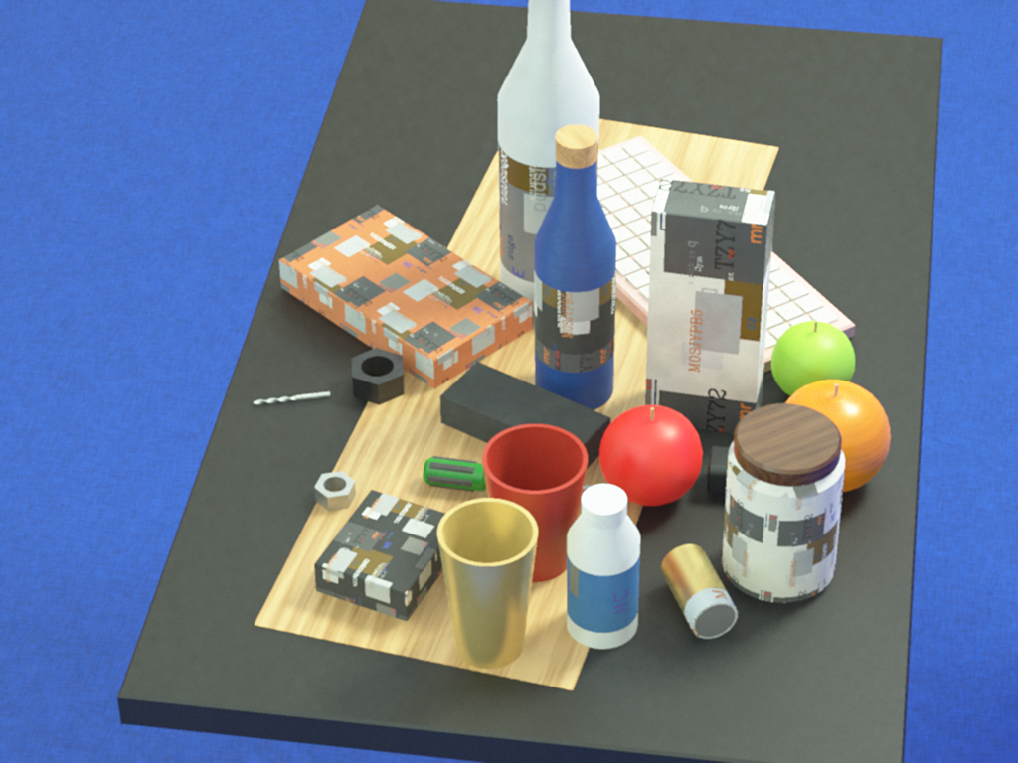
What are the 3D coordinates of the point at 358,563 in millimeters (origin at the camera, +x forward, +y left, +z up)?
(1911, 104, -126)

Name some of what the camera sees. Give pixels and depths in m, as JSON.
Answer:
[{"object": "cup", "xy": [540, 485], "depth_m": 1.947}, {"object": "box", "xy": [406, 295], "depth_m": 2.140}]

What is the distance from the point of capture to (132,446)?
326.2 centimetres

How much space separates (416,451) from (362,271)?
189 millimetres

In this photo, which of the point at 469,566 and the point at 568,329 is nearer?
the point at 469,566

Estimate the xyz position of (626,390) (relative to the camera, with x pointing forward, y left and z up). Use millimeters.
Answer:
(2095, -89, -7)

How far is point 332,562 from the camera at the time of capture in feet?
6.273

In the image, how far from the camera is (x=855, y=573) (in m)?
1.940

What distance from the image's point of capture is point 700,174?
7.582 ft

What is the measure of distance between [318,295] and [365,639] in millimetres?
364

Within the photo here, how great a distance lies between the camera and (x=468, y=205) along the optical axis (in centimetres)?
228.1

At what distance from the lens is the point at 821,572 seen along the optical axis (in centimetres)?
190.6

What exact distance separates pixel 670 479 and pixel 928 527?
124.5 centimetres

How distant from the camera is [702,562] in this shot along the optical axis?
6.246ft

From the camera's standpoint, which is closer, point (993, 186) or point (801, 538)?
point (801, 538)

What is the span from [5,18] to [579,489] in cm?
231.4

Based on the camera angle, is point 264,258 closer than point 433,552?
No

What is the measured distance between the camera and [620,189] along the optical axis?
2.266m
